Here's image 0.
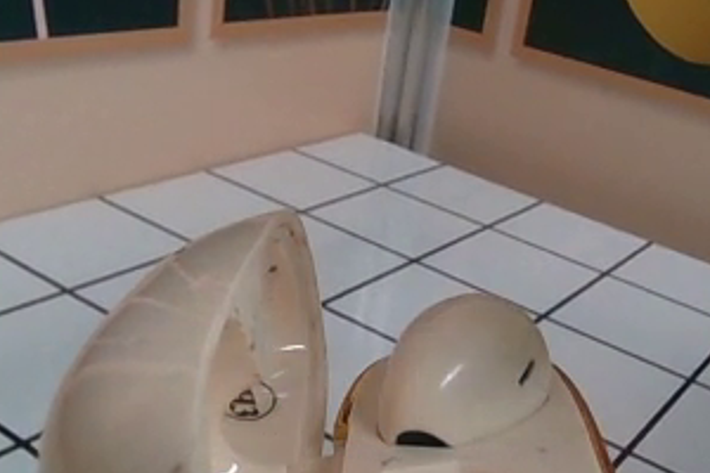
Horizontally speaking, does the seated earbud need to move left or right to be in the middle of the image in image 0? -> Left
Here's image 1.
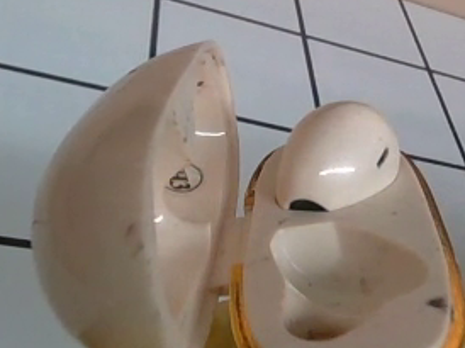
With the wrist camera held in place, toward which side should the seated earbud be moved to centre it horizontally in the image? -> Left
